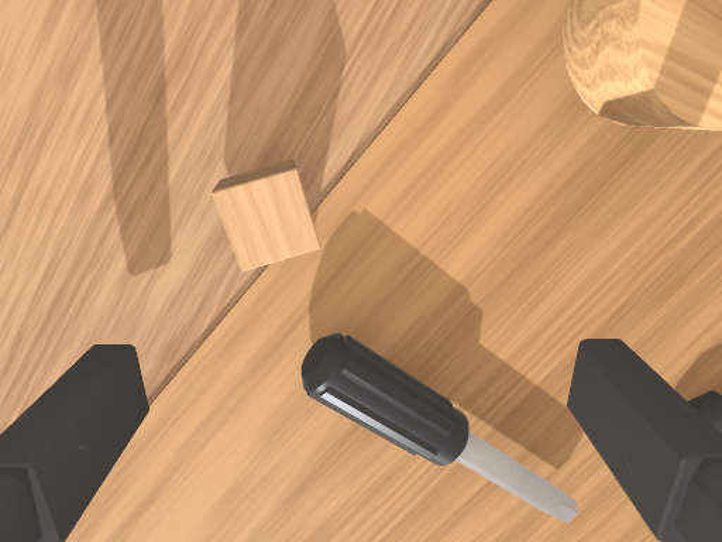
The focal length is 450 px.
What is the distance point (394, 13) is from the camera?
0.11 m

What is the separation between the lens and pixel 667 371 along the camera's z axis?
6.39 inches

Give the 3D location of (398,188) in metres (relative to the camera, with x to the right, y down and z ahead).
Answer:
(0.010, -0.022, 0.121)

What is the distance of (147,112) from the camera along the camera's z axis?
105mm

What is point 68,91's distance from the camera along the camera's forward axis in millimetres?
101

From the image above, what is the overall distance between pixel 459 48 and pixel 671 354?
131 mm

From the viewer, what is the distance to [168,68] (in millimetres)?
103

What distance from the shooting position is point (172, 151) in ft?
0.36

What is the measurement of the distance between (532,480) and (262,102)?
14.4 centimetres

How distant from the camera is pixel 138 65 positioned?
0.335ft

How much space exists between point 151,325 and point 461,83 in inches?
4.15

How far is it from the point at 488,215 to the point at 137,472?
0.13 metres

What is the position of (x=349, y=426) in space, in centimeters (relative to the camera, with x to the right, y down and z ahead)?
(-0.4, 5.1, 14.5)

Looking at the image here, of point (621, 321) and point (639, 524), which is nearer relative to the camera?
point (621, 321)

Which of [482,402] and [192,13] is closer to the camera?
[192,13]

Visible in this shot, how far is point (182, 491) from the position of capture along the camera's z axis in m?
0.14

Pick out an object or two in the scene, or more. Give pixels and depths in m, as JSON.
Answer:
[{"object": "cylinder", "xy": [647, 61], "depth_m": 0.094}, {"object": "block", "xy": [265, 215], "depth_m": 0.098}, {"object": "screwdriver", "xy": [416, 418], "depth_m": 0.126}]

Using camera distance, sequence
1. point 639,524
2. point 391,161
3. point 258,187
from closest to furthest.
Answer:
1. point 258,187
2. point 391,161
3. point 639,524
